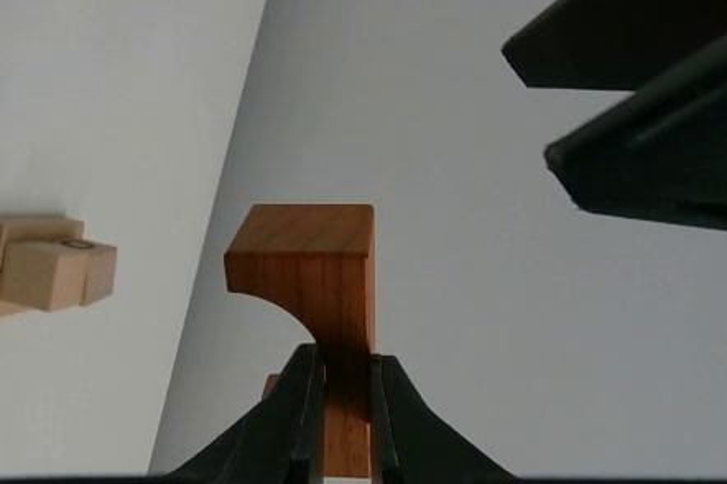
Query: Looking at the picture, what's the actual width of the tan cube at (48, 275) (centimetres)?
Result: I'd estimate 3.5 centimetres.
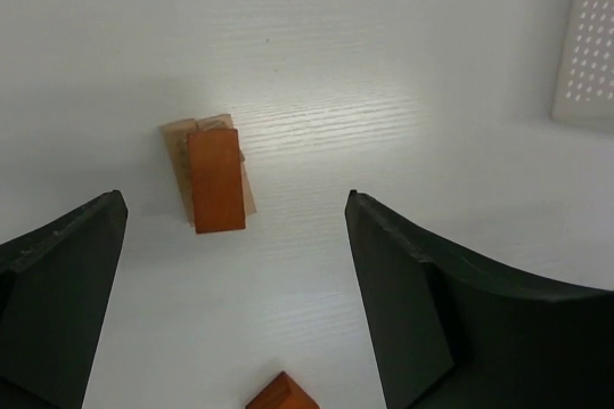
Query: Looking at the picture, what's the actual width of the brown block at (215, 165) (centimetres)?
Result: I'd estimate 2.8 centimetres.
